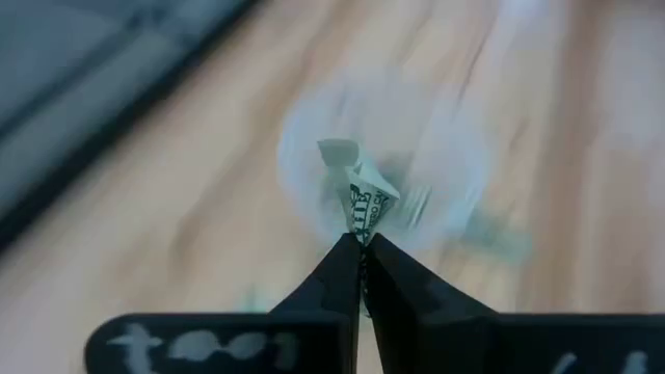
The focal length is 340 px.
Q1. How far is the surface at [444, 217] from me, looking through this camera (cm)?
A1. 24.3 centimetres

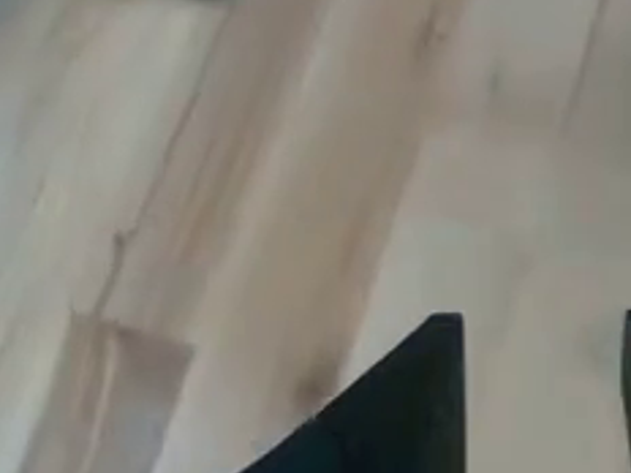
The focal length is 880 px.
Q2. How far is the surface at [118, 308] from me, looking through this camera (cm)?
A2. 27.1 centimetres

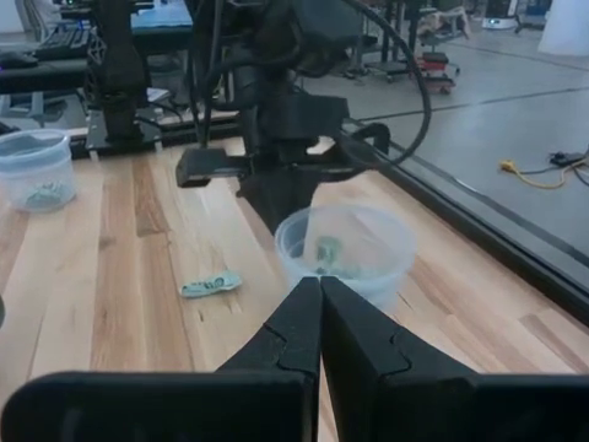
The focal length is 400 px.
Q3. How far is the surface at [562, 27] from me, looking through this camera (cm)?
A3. 455.9 centimetres

